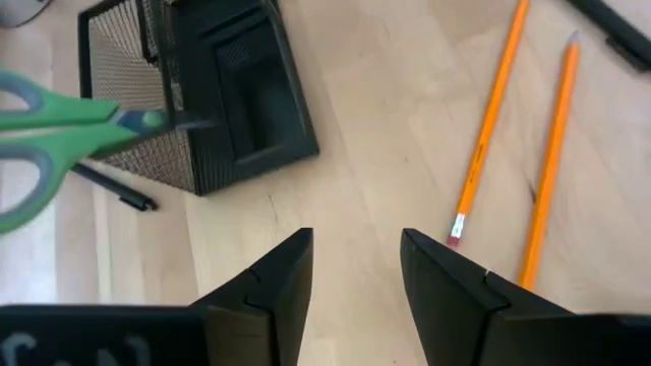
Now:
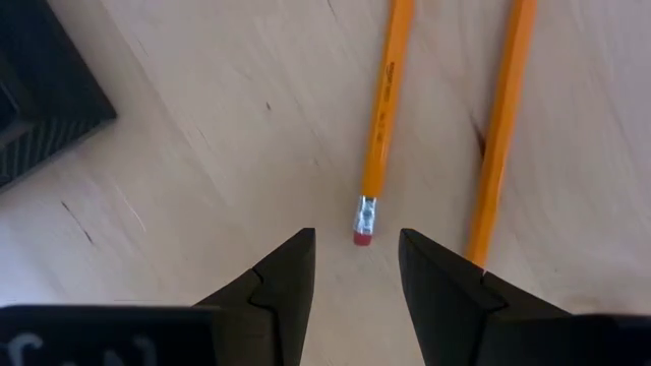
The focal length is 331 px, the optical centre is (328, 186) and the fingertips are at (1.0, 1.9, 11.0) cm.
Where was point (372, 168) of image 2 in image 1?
[465, 197]
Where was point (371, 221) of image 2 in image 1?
[459, 229]
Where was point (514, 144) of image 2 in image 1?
[555, 199]
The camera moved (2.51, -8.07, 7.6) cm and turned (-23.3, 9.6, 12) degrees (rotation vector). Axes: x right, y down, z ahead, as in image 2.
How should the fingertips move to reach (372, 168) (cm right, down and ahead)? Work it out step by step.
Same point in image 1: (465, 197)
Lens distortion: small
Without the rotation = (465, 197) rotated by (23.3, -9.6, -12) degrees = (397, 35)
Shift in y = 35 - 168 = -133 px
Pixels from centre = 35 - 186 = -151 px
Depth = (focal length * move down - pixels from centre * move ahead) / shift = (331 * (-8.07) - (-151) * 7.6) / (-133) = (-2671.17 - (-1147.6)) / (-133) = -1523.57 / (-133) = 11.5 cm
Right of the camera = (x - centre x) * depth / focal length = (372 - 328) * 11.5 / 331 = 1.5 cm
Down from the camera = (y - centre y) * depth / focal length = (168 - 186) * 11.5 / 331 = -0.6 cm
Offset = (right, down, depth) - fingertips = (1.5, -0.6, 11.5) - (1.0, 1.9, 11.0) = (0.5, -2.5, 0.5) cm
Between the fingers? no
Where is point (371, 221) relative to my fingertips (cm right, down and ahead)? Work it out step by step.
Same point in image 1: (459, 229)
Lens distortion: small
Without the rotation = (459, 229) rotated by (23.3, -9.6, -12) degrees = (394, 71)
Shift in y = 71 - 221 = -150 px
Pixels from centre = 71 - 186 = -115 px
Depth = (focal length * move down - pixels from centre * move ahead) / shift = (331 * (-8.07) - (-115) * 7.6) / (-150) = (-2671.17 - (-874)) / (-150) = -1797.17 / (-150) = 12.0 cm
Right of the camera = (x - centre x) * depth / focal length = (371 - 328) * 12.0 / 331 = 1.6 cm
Down from the camera = (y - centre y) * depth / focal length = (221 - 186) * 12.0 / 331 = 1.3 cm
Offset = (right, down, depth) - fingertips = (1.6, 1.3, 12.0) - (1.0, 1.9, 11.0) = (0.6, -0.6, 1.0) cm
Between the fingers? maybe
